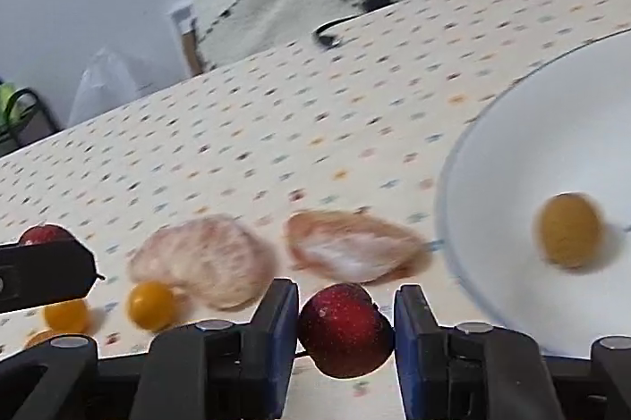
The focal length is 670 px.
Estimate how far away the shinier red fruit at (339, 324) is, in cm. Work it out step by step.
Physical size ≈ 1.9 cm
Endpoints: (317, 292), (371, 372)
Apparent size = √((371 - 317)² + (372 - 292)²) = 97 px
Depth = focal length × physical size / apparent size = 670 × 1.9 / 97 = 13.1 cm
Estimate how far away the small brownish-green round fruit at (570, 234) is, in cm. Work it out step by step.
Physical size ≈ 2.7 cm
Endpoints: (570, 194), (570, 269)
Apparent size = 269 - 194 = 75 px
Depth = focal length × physical size / apparent size = 670 × 2.7 / 75 = 24.1 cm
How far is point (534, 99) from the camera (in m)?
0.293
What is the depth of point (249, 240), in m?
0.312
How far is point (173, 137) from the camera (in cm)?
49.6
